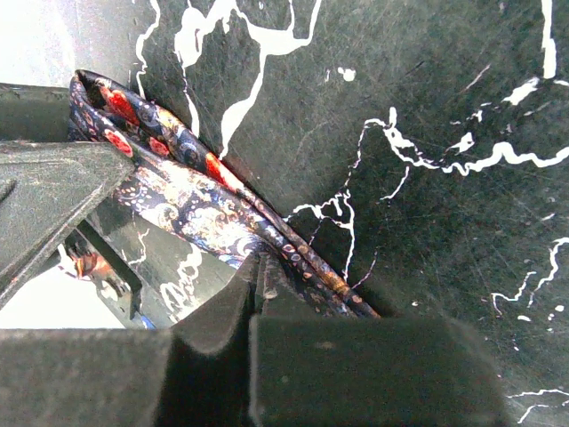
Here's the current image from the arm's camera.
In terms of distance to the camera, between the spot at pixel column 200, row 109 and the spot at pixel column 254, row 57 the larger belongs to the spot at pixel column 200, row 109.
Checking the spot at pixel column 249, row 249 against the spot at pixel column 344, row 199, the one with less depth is the spot at pixel column 344, row 199.
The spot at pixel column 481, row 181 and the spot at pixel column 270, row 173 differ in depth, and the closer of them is the spot at pixel column 481, row 181.
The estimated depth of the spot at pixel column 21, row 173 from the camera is 11.7cm.
